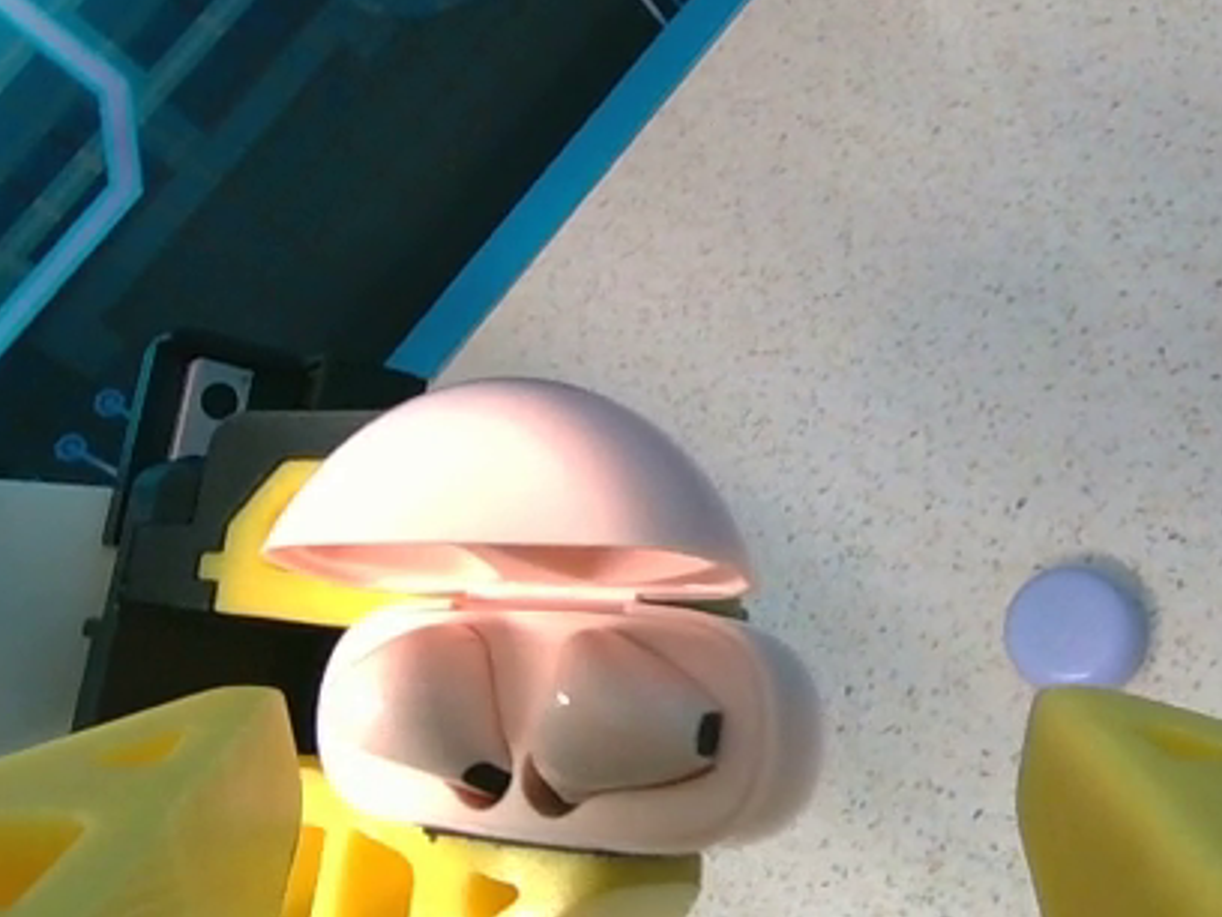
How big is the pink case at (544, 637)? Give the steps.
Physical span ≈ 4.2 cm
Edges: (474, 382), (603, 850)
Span in the image = √((603 - 474)² + (850 - 382)²) = 485 px
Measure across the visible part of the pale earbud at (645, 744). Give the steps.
Physical span ≈ 1.4 cm
Edges: (546, 713), (712, 766)
Span in the image = √((712 - 546)² + (766 - 713)²) = 174 px
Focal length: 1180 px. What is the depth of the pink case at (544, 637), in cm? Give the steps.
Distance = focal length · physical span / span in the image = 1180 · 4.2 / 485 = 10.2 cm
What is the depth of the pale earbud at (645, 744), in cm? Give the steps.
Distance = focal length · physical span / span in the image = 1180 · 1.4 / 174 = 9.5 cm
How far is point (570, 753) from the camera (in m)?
0.097
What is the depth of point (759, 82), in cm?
75.4
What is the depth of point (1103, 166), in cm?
55.9
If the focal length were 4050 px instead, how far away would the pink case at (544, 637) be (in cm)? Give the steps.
Distance = focal length · physical span / span in the image = 4050 · 4.2 / 485 = 35.1 cm
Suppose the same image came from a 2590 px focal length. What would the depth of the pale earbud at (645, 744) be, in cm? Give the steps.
Distance = focal length · physical span / span in the image = 2590 · 1.4 / 174 = 20.8 cm
